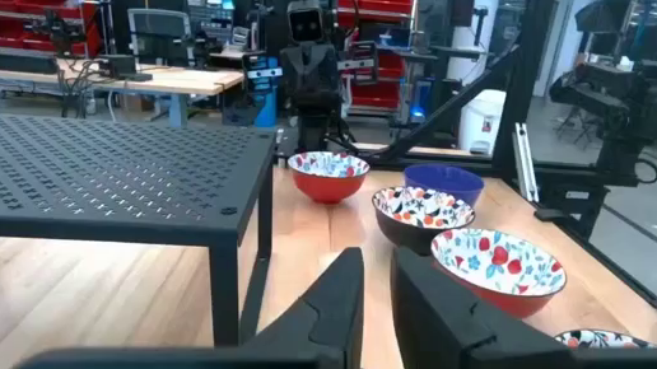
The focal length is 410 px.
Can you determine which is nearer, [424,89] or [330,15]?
[330,15]

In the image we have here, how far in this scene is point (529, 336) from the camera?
0.058 m

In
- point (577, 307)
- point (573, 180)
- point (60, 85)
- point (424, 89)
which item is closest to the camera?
point (577, 307)

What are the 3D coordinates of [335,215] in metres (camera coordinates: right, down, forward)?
(0.010, 0.044, 0.580)

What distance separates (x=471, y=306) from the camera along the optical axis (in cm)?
6.9

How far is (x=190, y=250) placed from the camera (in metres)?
0.465

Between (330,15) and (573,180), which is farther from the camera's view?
(573,180)

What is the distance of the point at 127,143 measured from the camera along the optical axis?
0.359m

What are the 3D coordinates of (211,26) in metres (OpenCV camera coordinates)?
(-0.975, -1.329, 3.526)

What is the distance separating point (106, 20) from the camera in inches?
130.72

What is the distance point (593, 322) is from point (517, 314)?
12.0 cm

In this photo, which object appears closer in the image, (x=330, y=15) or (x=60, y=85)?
(x=330, y=15)

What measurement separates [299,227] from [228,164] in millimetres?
229

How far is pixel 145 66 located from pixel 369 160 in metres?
2.404

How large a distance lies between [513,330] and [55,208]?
0.824 feet

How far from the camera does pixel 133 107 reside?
359.5 centimetres

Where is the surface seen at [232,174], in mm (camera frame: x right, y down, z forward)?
(-70, -7, 303)

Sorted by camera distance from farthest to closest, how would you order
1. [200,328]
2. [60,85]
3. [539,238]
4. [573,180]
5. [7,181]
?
[60,85] → [573,180] → [539,238] → [200,328] → [7,181]

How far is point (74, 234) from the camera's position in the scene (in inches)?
8.81

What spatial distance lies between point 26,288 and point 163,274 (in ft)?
0.386

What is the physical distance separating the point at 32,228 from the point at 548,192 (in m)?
0.827

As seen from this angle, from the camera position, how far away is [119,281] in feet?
1.320

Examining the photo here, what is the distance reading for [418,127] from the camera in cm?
78.3
